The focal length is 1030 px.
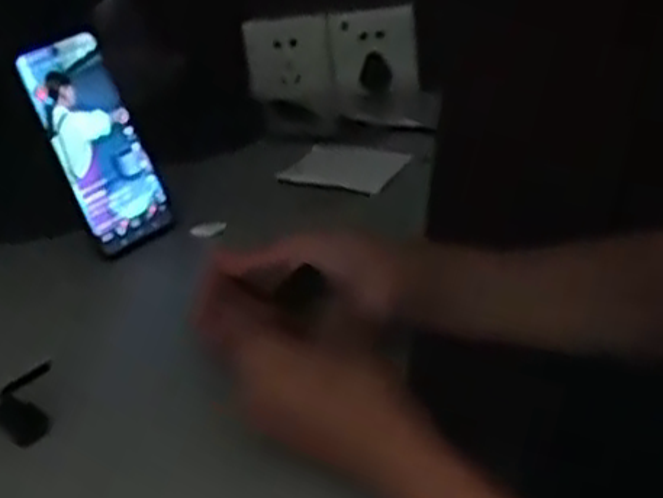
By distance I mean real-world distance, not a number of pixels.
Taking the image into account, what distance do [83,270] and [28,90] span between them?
14.1cm

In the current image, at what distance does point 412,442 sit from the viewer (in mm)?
454

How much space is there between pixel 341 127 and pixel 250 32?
0.184m

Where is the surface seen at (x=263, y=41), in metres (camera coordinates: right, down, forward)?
(-0.072, -0.218, 1.093)

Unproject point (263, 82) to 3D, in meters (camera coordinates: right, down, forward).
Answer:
(-0.074, -0.180, 1.120)

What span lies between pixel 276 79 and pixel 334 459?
68.1 cm

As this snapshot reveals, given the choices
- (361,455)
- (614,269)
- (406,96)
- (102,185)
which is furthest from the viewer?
(406,96)

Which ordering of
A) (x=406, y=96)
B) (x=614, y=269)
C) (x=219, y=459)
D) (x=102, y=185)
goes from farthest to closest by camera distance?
(x=406, y=96) > (x=102, y=185) > (x=614, y=269) > (x=219, y=459)

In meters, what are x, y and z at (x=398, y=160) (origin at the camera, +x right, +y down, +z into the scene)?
(0.060, -0.079, 0.939)

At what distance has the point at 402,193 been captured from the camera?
35.49 inches

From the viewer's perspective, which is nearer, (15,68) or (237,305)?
(237,305)

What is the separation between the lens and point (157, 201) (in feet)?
2.674

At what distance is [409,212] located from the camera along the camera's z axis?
0.891m

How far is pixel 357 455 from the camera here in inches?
18.83

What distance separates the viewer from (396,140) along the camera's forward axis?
947mm

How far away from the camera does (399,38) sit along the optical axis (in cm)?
108.6

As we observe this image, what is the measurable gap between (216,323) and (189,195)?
0.932 ft

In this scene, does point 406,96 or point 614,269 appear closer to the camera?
point 614,269

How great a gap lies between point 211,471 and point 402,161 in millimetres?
456

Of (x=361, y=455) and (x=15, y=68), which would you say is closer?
(x=361, y=455)

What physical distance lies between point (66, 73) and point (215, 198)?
0.515 feet

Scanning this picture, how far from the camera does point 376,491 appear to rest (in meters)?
0.479

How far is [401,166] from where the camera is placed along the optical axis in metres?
0.945
